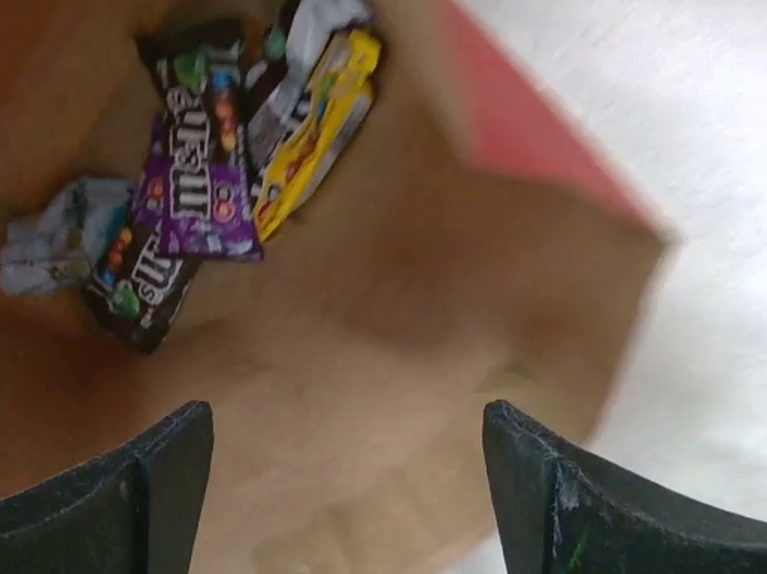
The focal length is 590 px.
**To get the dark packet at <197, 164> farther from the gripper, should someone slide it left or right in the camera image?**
Left

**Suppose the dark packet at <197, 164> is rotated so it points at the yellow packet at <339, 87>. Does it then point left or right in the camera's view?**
Right

